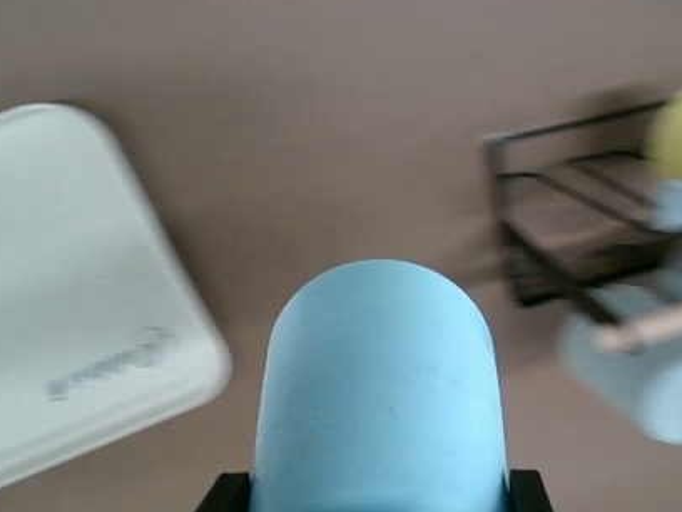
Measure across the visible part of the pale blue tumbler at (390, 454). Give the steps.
Actual size ≈ 5.5 cm
Endpoints: (256, 454), (503, 454)
Apparent size = 503 − 256 = 247 px
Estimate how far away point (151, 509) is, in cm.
48.4
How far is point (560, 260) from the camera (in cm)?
49.3
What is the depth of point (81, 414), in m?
0.44
